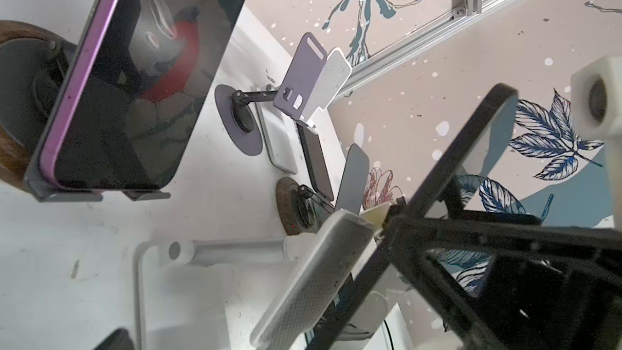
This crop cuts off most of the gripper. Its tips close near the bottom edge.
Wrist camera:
[request] How far ahead along the tool axis is the white stand at (312,288) from the TCP? [cm] No need to be exact.
[reply] 5 cm
[request] Can you confirm the jaws are lined up with the white stand at (312,288) to within 2.4 cm? Yes or no?
[reply] no
